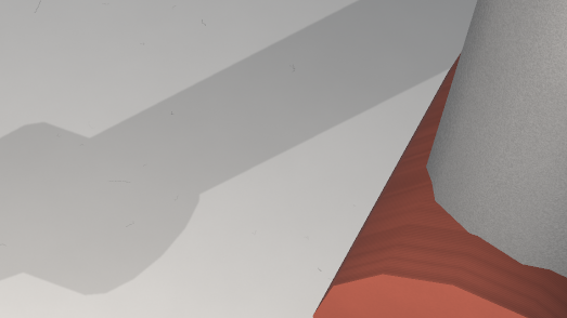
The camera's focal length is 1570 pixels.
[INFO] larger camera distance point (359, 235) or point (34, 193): Point (34, 193)
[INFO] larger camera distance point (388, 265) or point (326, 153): Point (326, 153)
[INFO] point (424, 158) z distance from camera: 20.0 inches
